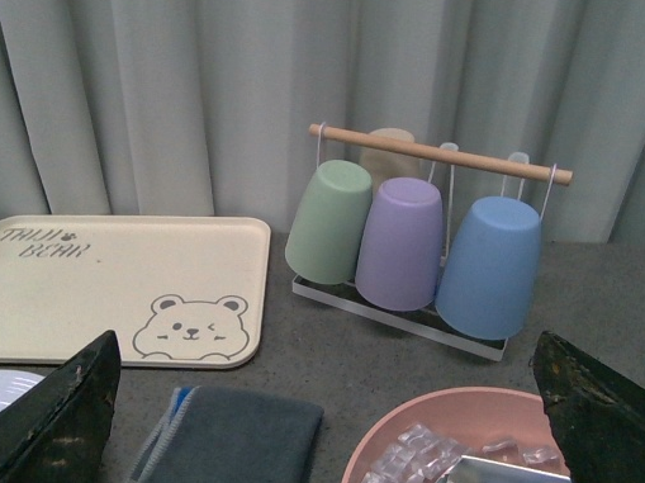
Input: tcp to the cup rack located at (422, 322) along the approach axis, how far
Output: ~12.5 inches
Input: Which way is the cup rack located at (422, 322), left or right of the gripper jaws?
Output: right
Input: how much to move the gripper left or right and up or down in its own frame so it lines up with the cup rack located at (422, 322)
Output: 5.5 inches right and 10.4 inches down
